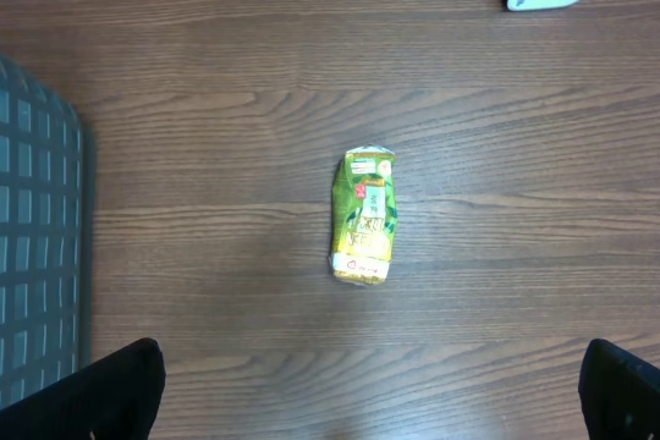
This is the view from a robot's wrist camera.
Test item: indicate whether the grey gridded basket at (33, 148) is located left or right of the gripper.
Options: left | right
Answer: left
What forward advance puts the fingertips level with the grey gridded basket?
Options: 13.5 centimeters | 25.0 centimeters
Answer: 25.0 centimeters
